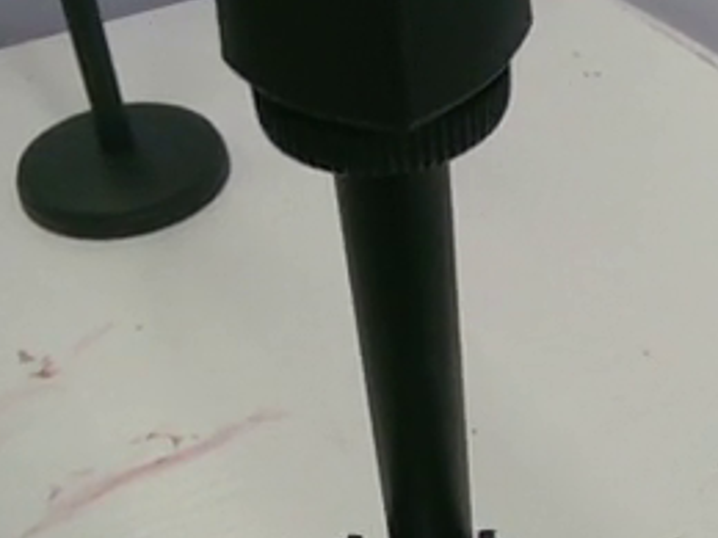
Depth to the point at (470, 202), please. I need it in inches. 22.2 inches
Distance of the point at (434, 520) from the lens, in inches? 4.8 inches
At what distance from the camera does the point at (526, 412) appear, in inches? 17.5 inches
how far apart the point at (470, 202) and the point at (526, 412)
I need it in inches. 6.0 inches
